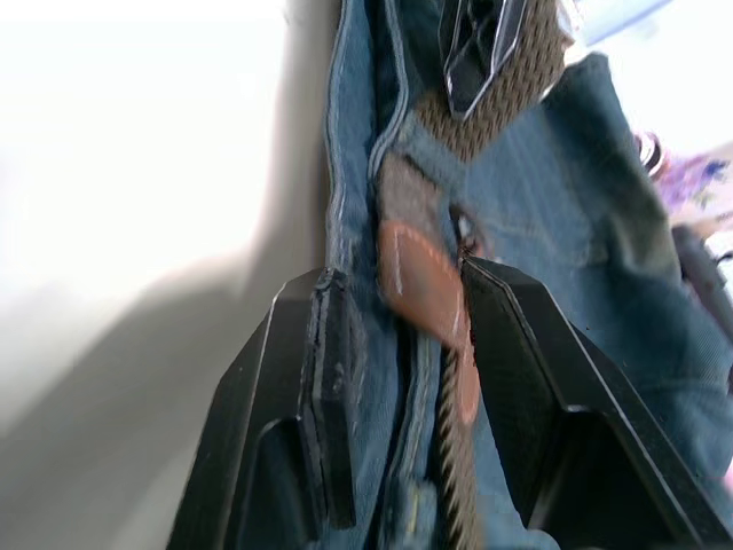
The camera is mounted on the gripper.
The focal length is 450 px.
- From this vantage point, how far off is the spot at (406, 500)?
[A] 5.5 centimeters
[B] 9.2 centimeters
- [B]
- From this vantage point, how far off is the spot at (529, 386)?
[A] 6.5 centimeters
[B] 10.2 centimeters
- [A]
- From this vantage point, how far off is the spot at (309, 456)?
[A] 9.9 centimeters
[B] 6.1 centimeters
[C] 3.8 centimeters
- [B]
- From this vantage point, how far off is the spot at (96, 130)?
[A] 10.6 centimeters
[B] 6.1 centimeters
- [A]
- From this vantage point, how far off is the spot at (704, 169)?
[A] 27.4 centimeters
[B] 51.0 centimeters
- [B]
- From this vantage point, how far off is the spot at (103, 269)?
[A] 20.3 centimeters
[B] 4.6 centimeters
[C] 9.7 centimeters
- [C]
